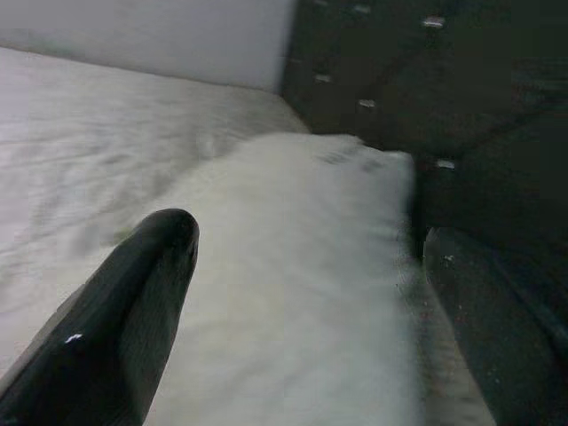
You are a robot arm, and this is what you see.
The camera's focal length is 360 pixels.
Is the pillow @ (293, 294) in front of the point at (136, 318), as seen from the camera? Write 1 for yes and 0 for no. 0
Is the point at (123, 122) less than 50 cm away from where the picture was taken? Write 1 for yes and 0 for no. 0
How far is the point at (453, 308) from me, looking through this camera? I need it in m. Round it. About 0.09 m.
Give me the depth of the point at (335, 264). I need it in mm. About 299 mm.
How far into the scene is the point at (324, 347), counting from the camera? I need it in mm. About 237 mm.
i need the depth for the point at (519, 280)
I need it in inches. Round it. About 3 in.
